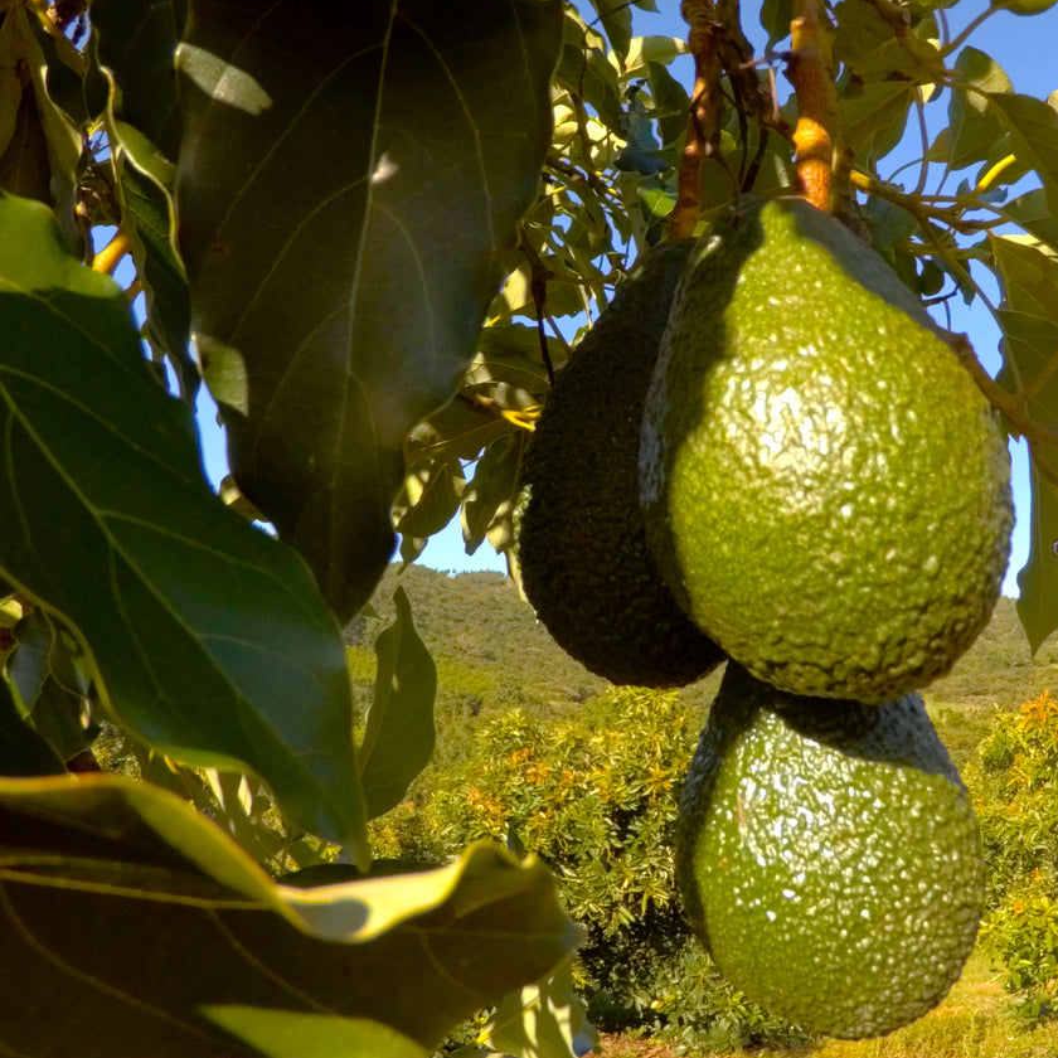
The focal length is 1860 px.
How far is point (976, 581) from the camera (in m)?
0.39
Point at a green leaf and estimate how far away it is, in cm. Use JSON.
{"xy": [349, 212], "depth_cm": 33.3}
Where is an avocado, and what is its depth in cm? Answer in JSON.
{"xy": [821, 462], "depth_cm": 38.0}
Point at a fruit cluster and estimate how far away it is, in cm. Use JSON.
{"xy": [789, 576], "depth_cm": 37.8}
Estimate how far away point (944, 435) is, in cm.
38.5
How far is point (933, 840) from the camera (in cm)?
42.6
